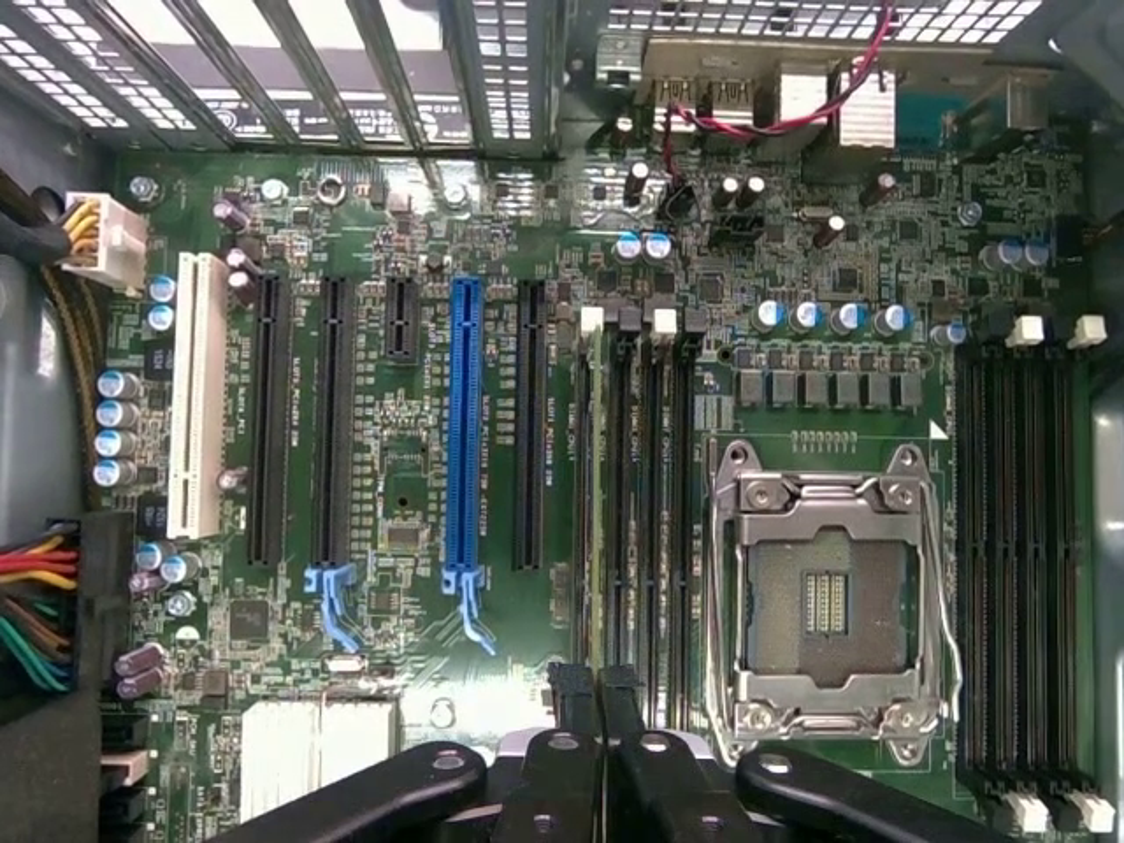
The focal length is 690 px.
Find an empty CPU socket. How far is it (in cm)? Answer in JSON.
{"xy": [828, 587], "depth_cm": 22.0}
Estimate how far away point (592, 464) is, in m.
0.217
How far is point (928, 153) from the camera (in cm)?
23.1
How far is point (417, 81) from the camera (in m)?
0.183
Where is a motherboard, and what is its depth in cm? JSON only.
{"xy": [392, 455], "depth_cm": 22.0}
